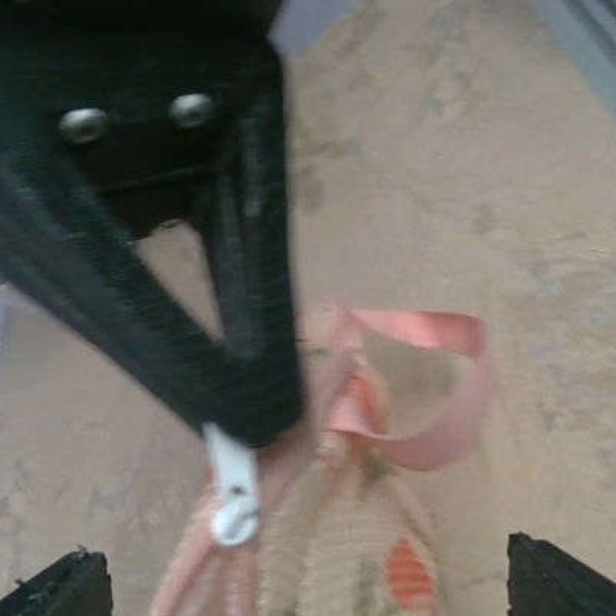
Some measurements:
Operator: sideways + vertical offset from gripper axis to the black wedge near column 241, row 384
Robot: left by 1.2 centimeters / up by 2.1 centimeters
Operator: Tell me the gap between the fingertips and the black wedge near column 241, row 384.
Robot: approx. 3.7 centimeters
